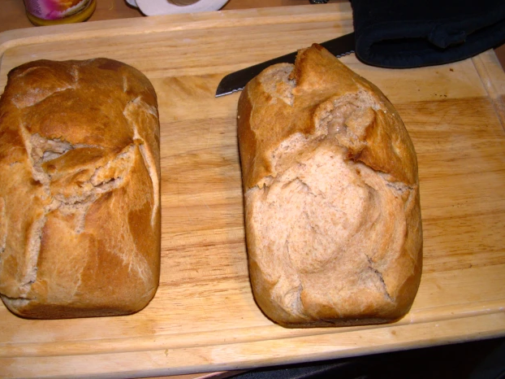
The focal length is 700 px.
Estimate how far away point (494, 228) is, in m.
0.573
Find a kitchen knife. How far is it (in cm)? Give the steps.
Location: (253, 71)
Opposite edges: (216, 89), (354, 38)
Apparent size = sqrt((354 - 216)**2 + (89 - 38)**2) = 147 px
Real size ~ 13.0 cm
Distance = focal length * real size / apparent size = 700 * 13.0 / 147 = 61.9 cm
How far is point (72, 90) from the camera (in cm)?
53.4
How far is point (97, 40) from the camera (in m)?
0.636
